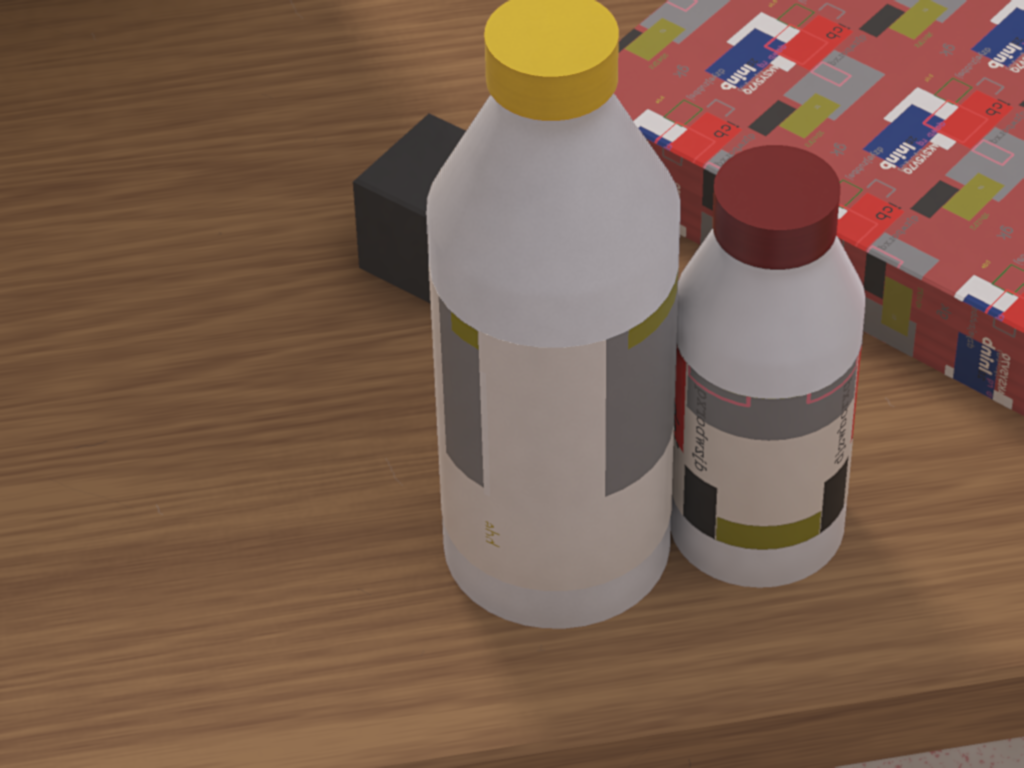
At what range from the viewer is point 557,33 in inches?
26.55

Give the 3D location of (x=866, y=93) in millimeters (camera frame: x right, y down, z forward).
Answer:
(103, -84, 874)

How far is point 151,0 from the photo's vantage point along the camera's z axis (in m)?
0.960

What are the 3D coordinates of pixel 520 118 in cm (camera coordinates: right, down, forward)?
(0.2, -6.0, 67.9)

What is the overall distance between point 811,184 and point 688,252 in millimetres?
159

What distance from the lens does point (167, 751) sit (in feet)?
2.471

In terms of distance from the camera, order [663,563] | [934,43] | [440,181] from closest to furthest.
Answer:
1. [440,181]
2. [663,563]
3. [934,43]

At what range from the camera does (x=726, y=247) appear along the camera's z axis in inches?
28.30

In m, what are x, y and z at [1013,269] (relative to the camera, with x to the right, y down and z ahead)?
(0.137, -0.031, 0.822)

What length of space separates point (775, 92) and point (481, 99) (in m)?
0.098

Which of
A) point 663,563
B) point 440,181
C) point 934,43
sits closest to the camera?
point 440,181

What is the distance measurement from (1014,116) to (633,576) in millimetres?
192

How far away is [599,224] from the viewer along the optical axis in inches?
27.10

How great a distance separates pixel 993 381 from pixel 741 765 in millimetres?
134

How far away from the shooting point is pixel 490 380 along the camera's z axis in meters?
0.718

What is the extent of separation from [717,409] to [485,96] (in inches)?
8.33

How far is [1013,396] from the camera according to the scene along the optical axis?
82.4 centimetres

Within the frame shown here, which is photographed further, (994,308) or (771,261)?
(994,308)

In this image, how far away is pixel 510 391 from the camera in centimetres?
71.8

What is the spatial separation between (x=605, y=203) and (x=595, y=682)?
0.141 m

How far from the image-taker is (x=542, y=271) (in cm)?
69.0

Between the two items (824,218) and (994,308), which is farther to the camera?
(994,308)
